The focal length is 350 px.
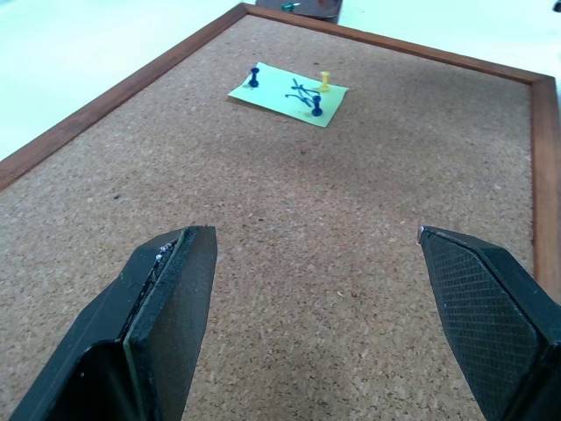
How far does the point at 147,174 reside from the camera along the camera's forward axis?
19.3 centimetres

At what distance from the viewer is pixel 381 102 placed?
0.819 ft

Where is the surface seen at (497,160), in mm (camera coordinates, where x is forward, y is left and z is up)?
(214, -135, 33)

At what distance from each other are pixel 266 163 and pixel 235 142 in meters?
0.03

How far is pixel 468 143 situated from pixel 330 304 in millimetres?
152

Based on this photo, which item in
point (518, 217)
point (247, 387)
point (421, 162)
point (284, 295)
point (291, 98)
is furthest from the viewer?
point (291, 98)

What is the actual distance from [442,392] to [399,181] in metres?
0.11

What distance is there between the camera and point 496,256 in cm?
7.4

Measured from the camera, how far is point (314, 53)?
292 millimetres

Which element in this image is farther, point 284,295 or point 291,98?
point 291,98

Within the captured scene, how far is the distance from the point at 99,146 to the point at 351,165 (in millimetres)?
152

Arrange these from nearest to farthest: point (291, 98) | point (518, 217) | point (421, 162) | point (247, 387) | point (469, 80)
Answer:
point (247, 387), point (518, 217), point (421, 162), point (291, 98), point (469, 80)

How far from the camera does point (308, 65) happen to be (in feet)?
0.91

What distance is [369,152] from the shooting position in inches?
8.40

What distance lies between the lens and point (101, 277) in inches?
5.96

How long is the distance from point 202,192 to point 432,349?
0.432 ft

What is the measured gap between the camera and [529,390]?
0.06 meters

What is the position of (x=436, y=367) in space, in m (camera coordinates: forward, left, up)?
(0.133, -0.061, -0.060)

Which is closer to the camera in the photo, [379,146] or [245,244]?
[245,244]

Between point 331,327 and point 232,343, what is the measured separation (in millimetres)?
40

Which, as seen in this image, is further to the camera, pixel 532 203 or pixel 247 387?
pixel 532 203

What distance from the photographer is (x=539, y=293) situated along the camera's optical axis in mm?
65

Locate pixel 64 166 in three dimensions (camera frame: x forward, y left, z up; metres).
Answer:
(0.195, 0.124, 0.027)
